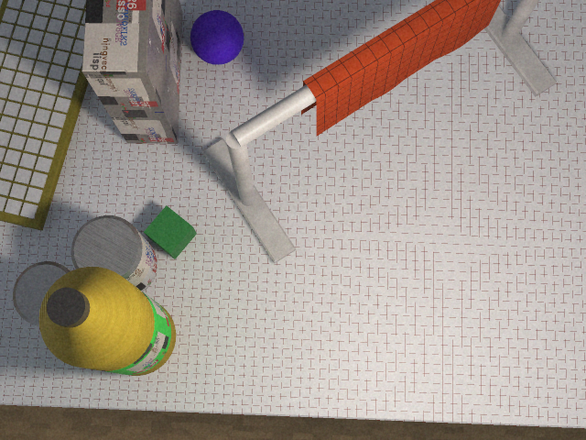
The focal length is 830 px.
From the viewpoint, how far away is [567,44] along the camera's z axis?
3.364 feet

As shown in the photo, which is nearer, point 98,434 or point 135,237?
point 135,237

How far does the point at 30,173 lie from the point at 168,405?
313 millimetres

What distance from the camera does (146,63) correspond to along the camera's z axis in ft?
2.558

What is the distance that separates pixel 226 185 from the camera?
0.973m

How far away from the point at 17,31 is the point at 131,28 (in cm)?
29.1

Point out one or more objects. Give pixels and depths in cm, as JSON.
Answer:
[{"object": "ball", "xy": [217, 37], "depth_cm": 96.0}, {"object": "bottle", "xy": [105, 324], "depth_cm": 68.2}]

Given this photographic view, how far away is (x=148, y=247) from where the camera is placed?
2.986ft

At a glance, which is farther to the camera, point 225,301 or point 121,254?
point 225,301

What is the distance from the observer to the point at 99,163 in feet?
3.250

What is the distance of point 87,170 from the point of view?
3.243 feet

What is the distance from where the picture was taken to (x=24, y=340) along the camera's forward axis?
94.6cm

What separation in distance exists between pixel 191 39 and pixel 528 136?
42.0cm

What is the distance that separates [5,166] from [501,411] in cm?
63.7

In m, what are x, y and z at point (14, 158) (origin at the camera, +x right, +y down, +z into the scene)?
(-0.328, -0.073, 0.974)

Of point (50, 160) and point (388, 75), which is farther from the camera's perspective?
point (50, 160)

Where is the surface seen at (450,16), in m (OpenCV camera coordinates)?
(0.146, -0.188, 0.766)

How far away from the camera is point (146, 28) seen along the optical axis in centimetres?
78.6
